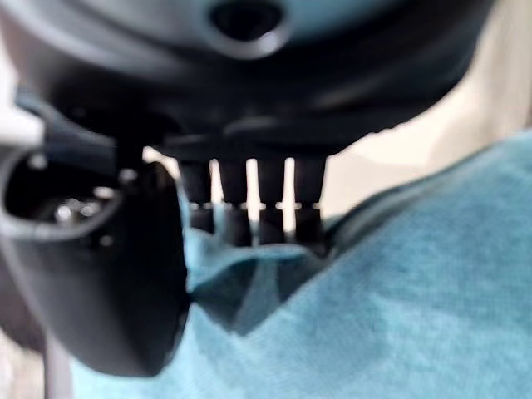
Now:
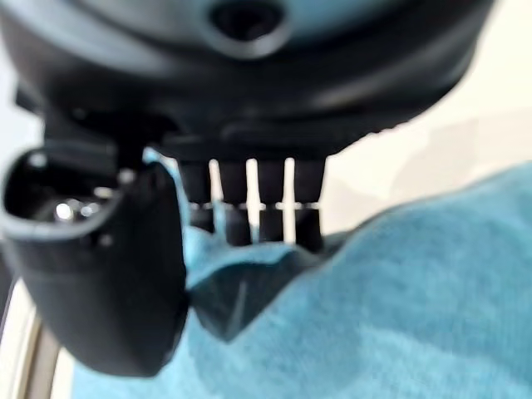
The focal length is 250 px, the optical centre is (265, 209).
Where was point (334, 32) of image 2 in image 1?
on the gripper
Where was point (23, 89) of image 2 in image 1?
on the gripper
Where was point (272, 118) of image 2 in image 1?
on the gripper
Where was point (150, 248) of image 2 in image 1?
on the gripper
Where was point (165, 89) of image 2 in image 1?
on the gripper
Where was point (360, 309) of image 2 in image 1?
moved
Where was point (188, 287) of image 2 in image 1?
on the gripper
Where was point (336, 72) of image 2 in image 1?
on the gripper
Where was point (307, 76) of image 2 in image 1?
on the gripper
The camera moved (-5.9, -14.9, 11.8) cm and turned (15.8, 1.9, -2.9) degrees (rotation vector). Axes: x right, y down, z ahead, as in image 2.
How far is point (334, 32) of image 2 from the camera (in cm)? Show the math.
In image 1: it moves with the camera, so can't triangulate
Estimated depth ≈ 4.3 cm
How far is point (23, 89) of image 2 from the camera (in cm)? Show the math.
In image 1: it moves with the camera, so can't triangulate
Estimated depth ≈ 5.0 cm
